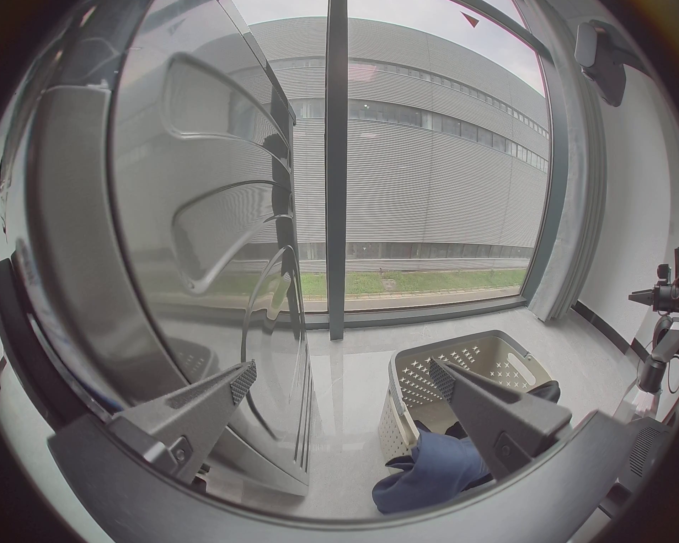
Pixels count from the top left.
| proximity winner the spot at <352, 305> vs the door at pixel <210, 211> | the door at pixel <210, 211> |
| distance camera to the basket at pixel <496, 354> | 41 cm |
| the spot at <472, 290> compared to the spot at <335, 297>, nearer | the spot at <335, 297> |
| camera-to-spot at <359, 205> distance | 78 cm |
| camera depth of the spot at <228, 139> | 10 cm |
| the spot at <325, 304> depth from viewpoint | 95 cm |
